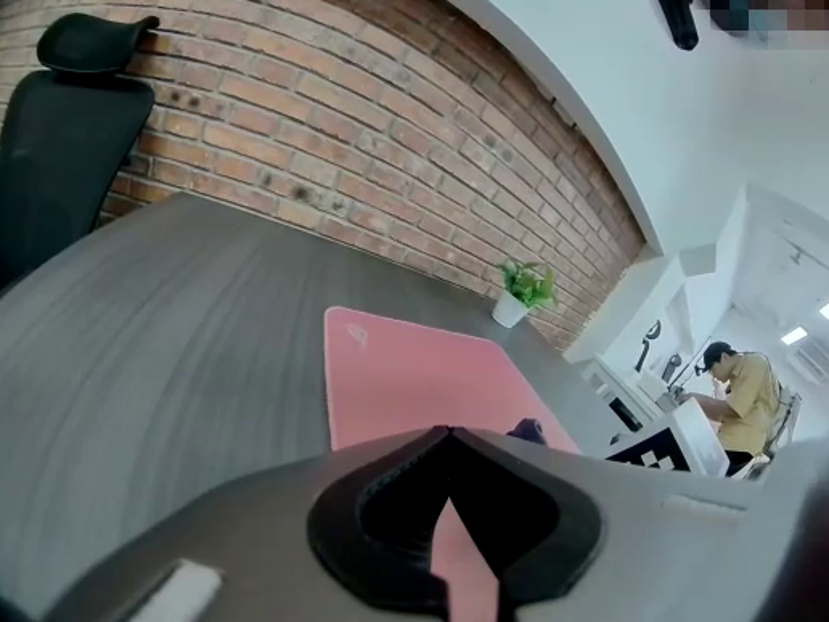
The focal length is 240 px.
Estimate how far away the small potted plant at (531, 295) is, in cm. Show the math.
Physical size ≈ 15.7 cm
Opposite edges: (501, 293), (552, 297)
Size in the image = √((552 − 501)² + (297 − 293)²) = 51 px
Distance from the camera = focal length × physical size / size in the image = 240 × 15.7 / 51 = 73.9 cm
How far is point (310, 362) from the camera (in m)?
0.260
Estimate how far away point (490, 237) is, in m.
0.785
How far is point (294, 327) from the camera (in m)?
0.288
